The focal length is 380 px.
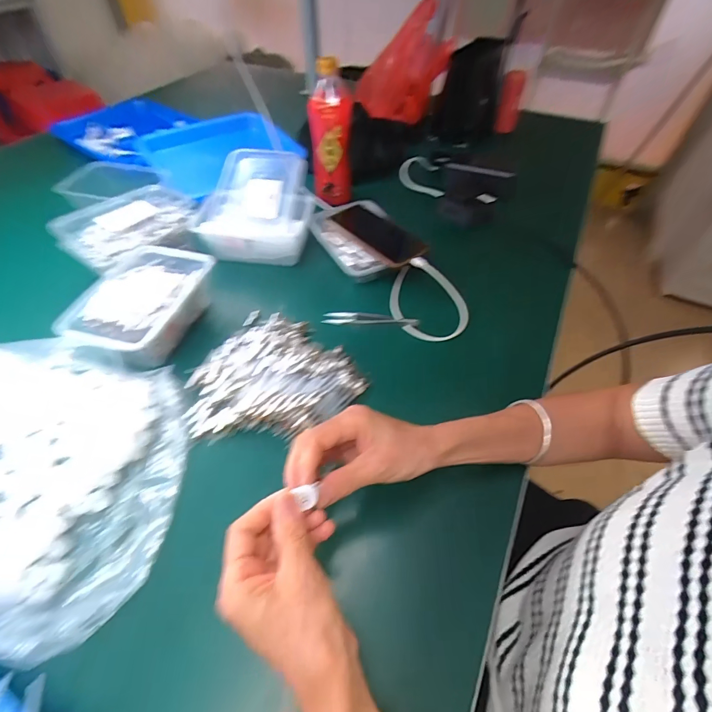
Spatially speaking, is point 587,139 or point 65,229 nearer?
point 65,229

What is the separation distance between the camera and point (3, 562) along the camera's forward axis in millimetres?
328

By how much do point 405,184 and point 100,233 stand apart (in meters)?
0.535

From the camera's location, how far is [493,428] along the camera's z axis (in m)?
0.349

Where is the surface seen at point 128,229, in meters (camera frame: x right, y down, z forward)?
(-0.336, -0.186, 0.562)

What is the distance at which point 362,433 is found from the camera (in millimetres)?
308

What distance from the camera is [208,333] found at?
22.50 inches

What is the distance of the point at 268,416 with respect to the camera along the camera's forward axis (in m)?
0.409

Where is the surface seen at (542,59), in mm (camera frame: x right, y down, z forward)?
(851, -1358, 1741)

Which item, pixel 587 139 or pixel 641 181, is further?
pixel 641 181

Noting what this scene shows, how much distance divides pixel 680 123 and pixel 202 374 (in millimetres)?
2546

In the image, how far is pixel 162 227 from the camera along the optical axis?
567mm

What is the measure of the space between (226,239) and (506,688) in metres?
0.610

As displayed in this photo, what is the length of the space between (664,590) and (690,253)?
87.14 inches

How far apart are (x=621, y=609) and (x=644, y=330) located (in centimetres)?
194.0

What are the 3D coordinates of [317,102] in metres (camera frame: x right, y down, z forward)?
(-0.062, -0.406, 0.609)

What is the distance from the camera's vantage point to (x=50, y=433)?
40.5 cm

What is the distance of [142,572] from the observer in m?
0.323

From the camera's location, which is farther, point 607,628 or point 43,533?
point 43,533

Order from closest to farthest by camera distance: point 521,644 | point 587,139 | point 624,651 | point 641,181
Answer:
point 624,651 → point 521,644 → point 587,139 → point 641,181

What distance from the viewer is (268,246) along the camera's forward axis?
1.905 ft

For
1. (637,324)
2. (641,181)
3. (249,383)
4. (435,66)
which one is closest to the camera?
(249,383)

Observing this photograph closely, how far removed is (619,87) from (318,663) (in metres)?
2.369
